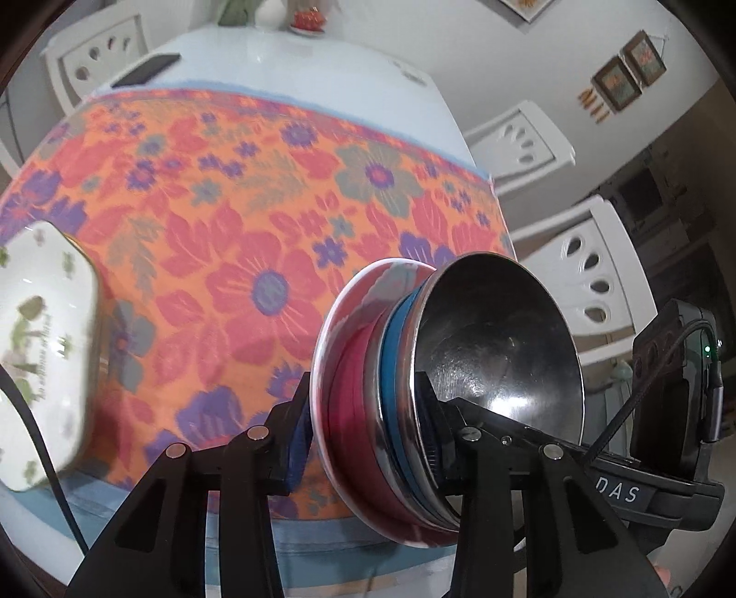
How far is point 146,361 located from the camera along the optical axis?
0.503 feet

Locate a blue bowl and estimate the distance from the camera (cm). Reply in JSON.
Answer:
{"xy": [391, 366], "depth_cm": 8.7}

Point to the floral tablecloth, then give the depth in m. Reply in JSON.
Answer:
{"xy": [258, 239], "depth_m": 0.226}

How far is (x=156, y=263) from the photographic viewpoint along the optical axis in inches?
7.10

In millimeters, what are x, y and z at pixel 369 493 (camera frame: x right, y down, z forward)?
(2, 69, 88)

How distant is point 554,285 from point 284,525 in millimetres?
657

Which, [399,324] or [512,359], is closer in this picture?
[399,324]

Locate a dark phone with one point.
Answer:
(147, 69)

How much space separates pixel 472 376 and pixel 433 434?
79 mm

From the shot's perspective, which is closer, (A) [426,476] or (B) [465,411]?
(A) [426,476]

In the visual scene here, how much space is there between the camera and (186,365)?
166 mm

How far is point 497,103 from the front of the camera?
797 mm

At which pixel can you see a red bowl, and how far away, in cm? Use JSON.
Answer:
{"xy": [354, 391], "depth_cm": 9.2}

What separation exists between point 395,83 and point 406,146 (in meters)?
0.353

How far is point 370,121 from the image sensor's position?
39.3 centimetres

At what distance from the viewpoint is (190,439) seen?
5.80 inches

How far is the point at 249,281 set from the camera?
210mm

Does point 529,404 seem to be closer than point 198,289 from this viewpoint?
Yes

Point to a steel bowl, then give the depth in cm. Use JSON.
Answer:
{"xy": [497, 349], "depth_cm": 14.6}

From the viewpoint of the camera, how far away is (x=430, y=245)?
309 millimetres

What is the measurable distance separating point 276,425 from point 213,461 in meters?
0.024

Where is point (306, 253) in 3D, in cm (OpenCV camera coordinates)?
(-5.1, -4.7, 24.1)

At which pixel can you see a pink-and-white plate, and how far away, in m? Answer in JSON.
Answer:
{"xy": [368, 285], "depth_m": 0.121}
